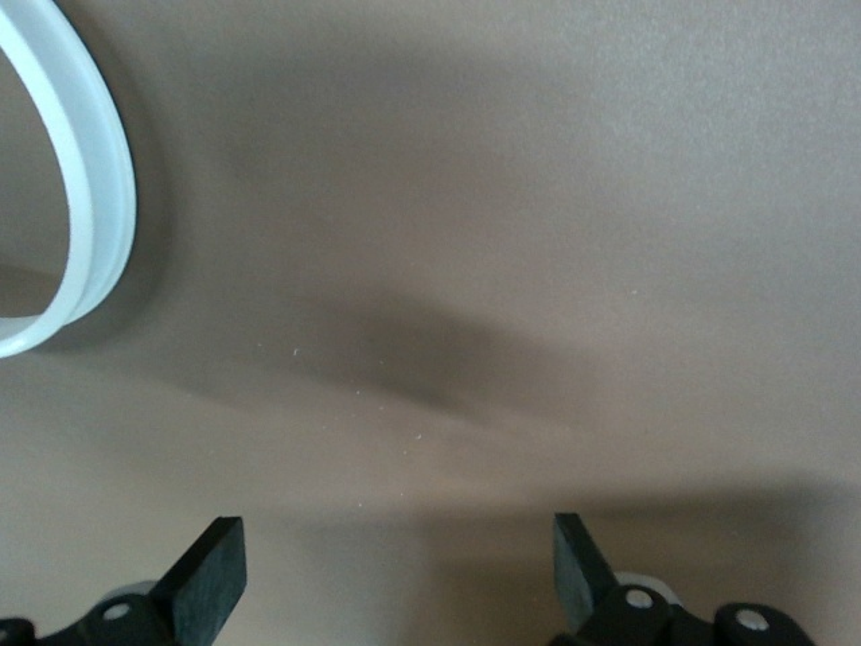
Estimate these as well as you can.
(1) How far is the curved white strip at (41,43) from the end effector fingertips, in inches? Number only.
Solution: 7.2
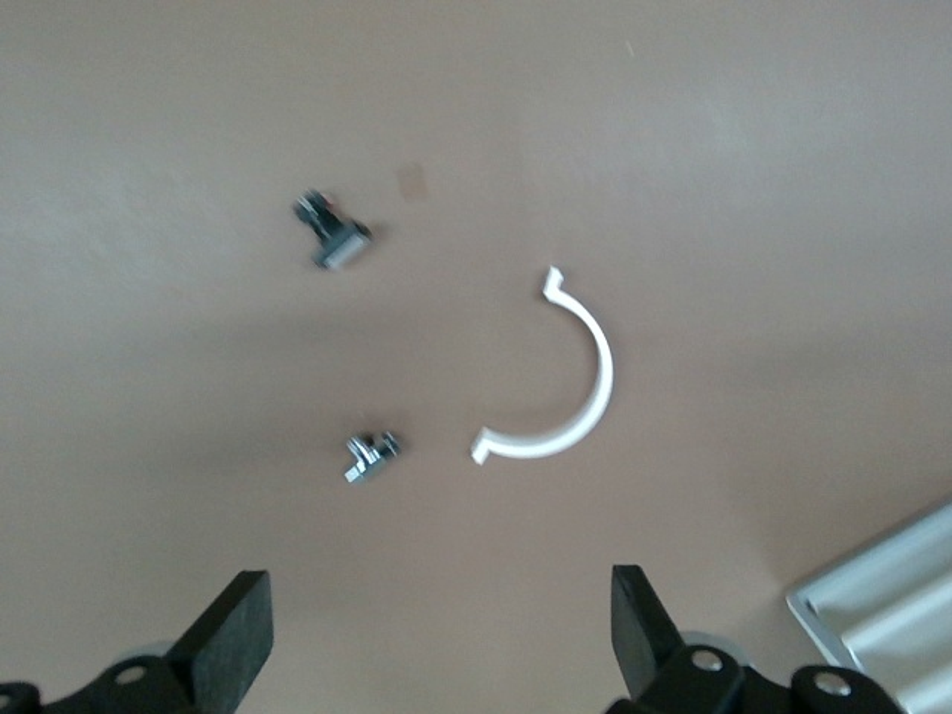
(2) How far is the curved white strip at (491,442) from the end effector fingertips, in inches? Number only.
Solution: 15.4
